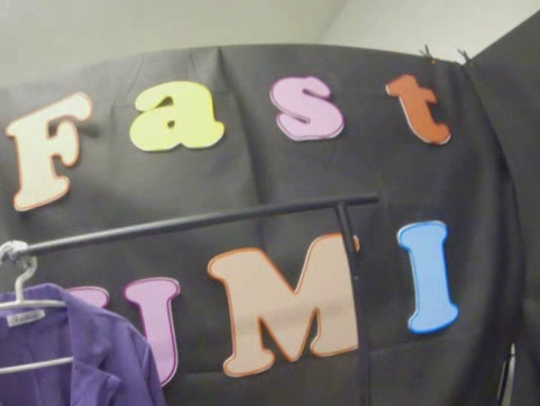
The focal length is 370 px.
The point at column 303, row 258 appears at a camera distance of 827 millimetres.
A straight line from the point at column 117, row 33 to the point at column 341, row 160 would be 985 millimetres long.
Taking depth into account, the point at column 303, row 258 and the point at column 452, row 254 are 458 millimetres apart.
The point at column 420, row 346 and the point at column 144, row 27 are 1513 millimetres apart.
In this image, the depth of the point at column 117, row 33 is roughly 1183 millimetres.
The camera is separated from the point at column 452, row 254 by 925 millimetres.
